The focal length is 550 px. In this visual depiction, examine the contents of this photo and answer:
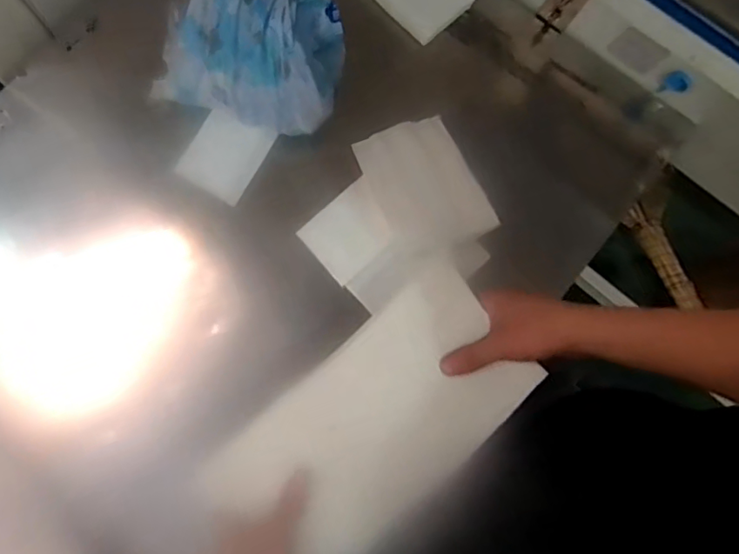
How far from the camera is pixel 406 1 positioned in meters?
0.71

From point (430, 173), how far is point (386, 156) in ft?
0.18

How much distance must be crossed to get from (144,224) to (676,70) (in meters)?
0.66

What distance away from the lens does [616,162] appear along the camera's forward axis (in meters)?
0.75

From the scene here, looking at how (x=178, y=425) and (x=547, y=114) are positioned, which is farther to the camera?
(x=547, y=114)

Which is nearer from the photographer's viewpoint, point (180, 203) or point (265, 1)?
point (265, 1)

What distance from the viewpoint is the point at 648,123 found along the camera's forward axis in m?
0.73

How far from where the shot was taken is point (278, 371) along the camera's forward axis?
0.62 metres

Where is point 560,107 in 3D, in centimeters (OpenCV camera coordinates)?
(24.7, -22.7, 75.5)

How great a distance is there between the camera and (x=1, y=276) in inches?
24.42

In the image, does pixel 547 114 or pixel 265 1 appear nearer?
pixel 265 1

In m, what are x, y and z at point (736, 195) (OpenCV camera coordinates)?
(0.471, -0.112, 0.789)

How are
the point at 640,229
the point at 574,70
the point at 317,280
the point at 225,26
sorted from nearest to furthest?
the point at 225,26
the point at 317,280
the point at 574,70
the point at 640,229

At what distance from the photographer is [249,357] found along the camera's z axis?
24.75 inches

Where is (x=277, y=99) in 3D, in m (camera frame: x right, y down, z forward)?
(-0.105, -0.198, 0.591)

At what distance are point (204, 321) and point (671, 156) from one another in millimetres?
663

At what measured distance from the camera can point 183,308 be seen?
0.64 meters

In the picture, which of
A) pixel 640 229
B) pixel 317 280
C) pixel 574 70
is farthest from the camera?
pixel 640 229

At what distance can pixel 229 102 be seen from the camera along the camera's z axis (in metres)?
0.59

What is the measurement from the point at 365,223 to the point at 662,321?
31.1cm

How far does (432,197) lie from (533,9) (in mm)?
292

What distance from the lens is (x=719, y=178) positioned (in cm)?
78.6

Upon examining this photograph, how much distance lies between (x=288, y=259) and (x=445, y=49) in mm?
366
